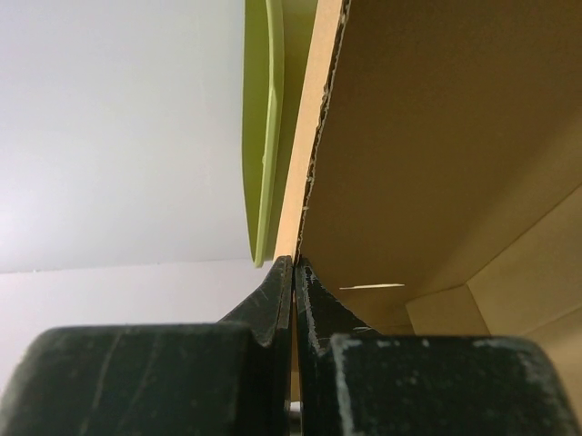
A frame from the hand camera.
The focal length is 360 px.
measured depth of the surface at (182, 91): 59.6 cm.
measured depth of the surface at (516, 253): 26.1 cm.
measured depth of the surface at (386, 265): 24.8 cm.
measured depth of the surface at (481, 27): 13.0 cm.
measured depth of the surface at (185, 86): 59.1 cm.
